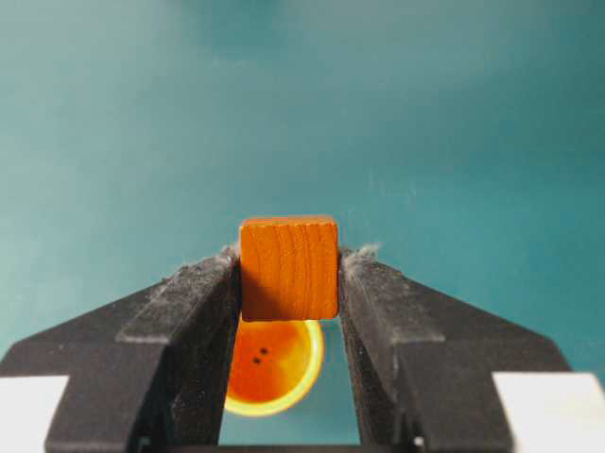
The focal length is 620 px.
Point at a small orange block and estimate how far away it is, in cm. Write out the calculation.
Location: (288, 252)
Edges: (288, 217), (290, 319)
Span in the image = √((290 − 288)² + (319 − 217)²) = 102 px
Physical span ≈ 2.4 cm
Distance = focal length × physical span / span in the image = 620 × 2.4 / 102 = 14.6 cm
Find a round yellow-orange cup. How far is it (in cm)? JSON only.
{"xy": [278, 354], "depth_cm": 31.0}
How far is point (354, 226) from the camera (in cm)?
36.0
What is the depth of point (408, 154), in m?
0.372
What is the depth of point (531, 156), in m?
0.374
